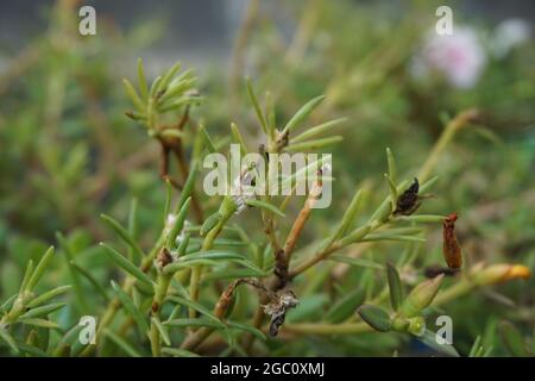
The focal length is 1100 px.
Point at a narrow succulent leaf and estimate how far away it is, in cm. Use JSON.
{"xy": [73, 272], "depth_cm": 29.1}
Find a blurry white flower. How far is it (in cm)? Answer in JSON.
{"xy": [452, 57], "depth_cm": 59.3}
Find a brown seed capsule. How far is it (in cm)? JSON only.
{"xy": [451, 243], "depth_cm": 24.4}
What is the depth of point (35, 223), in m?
0.42
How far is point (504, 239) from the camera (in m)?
0.37
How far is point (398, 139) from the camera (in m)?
0.52
